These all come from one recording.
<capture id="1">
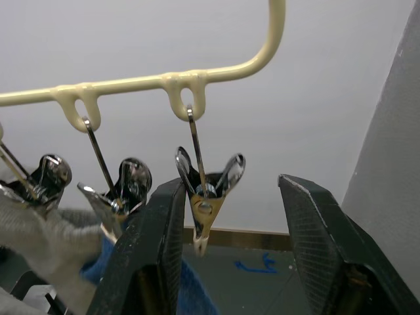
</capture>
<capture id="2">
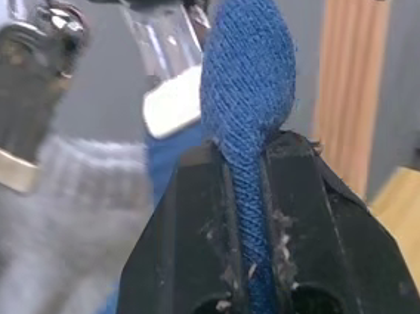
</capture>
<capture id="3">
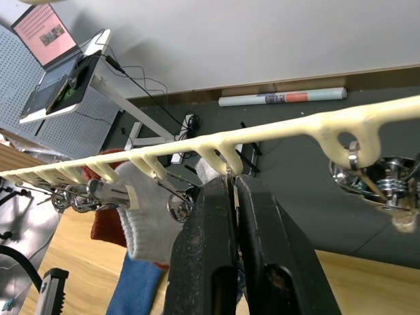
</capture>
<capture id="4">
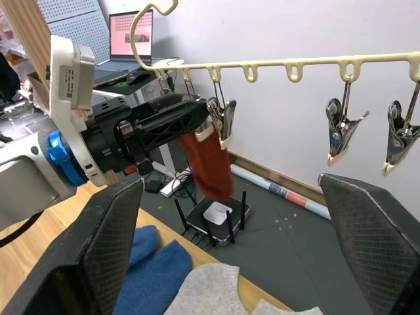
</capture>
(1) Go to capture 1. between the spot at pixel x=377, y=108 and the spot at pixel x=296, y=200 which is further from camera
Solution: I think the spot at pixel x=377, y=108.
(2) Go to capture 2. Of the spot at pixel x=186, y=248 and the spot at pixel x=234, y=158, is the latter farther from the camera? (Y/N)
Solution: Y
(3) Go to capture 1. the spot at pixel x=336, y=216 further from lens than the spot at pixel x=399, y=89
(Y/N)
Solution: N
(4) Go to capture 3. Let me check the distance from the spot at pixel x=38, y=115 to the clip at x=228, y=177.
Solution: roughly 125.9 cm
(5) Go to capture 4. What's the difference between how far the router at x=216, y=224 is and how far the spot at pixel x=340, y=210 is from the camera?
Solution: 100.2 cm more distance.
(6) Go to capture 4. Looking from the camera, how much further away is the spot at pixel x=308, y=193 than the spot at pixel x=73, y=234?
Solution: 111.0 cm.
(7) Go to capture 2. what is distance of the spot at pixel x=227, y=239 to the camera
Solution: It's 7.2 cm away.
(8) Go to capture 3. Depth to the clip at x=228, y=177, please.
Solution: Depth: 9.0 cm.
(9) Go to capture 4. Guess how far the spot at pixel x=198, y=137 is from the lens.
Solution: Roughly 25.4 cm.
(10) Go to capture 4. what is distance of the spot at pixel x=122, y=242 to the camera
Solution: About 8.0 cm.
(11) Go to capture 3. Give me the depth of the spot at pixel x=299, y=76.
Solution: The camera is 115.9 cm from the spot at pixel x=299, y=76.
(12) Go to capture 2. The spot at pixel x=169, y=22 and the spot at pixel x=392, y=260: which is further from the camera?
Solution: The spot at pixel x=169, y=22 lies farther out.
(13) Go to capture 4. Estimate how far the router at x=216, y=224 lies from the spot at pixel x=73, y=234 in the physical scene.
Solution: Around 106.5 cm.
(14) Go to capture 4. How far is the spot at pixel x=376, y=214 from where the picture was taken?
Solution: Around 7.1 cm.
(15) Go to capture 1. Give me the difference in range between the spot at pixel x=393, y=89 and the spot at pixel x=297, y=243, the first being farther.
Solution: The spot at pixel x=393, y=89 sits 58.6 cm further back.
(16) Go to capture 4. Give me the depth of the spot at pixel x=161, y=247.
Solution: Close to 39.2 cm.
